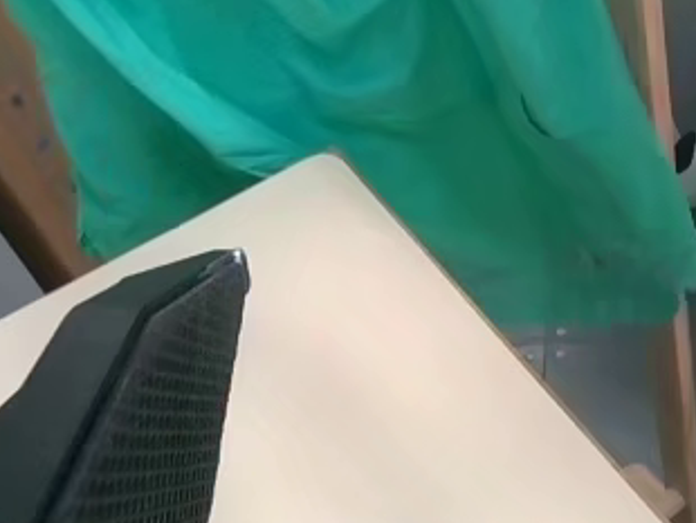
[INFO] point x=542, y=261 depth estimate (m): 0.571
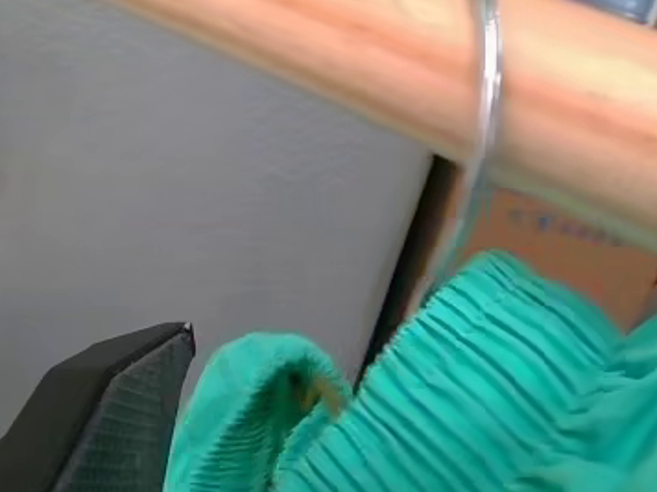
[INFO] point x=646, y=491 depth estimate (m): 0.082
